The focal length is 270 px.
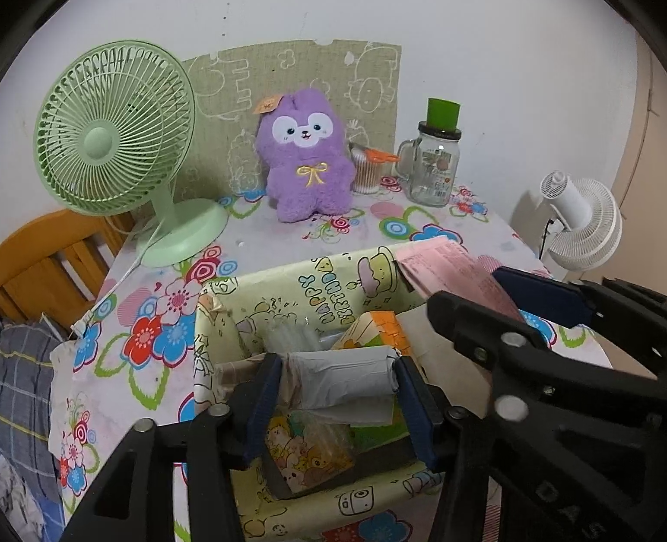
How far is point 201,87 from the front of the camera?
1.081 ft

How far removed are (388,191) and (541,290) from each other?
40.7cm

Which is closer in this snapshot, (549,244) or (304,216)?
(304,216)

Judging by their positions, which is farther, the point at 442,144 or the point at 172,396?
the point at 442,144

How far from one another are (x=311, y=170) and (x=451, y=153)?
0.737 ft

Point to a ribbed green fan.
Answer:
[117, 136]

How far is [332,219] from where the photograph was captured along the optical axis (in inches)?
15.93

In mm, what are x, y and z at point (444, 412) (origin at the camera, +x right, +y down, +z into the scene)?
(34, 43, 68)

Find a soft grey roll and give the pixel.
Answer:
(341, 372)

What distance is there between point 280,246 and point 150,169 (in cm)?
20.2

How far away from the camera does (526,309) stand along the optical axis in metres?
0.103

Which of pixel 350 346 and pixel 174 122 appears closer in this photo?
pixel 350 346

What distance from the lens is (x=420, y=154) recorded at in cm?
38.7

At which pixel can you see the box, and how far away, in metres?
[290, 292], 0.188 metres

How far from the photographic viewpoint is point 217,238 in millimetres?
380

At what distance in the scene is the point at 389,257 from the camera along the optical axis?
0.198 metres

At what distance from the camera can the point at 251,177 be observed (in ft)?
1.554

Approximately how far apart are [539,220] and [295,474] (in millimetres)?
1012

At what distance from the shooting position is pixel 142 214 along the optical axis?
44.6 cm

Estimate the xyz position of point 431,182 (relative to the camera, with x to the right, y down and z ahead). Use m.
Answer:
(0.161, -0.149, 0.402)
